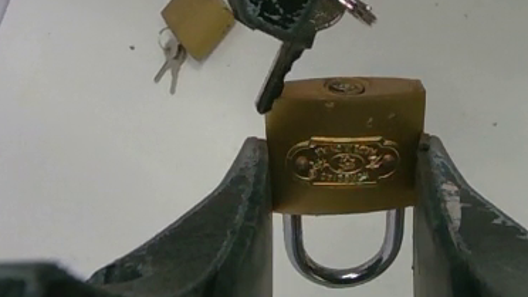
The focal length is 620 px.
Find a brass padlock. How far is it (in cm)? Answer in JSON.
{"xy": [341, 122], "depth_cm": 13.8}
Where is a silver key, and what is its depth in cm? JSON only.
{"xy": [173, 51], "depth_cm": 55.2}
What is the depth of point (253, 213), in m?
0.099
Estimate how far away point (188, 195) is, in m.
0.515
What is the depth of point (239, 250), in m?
0.084
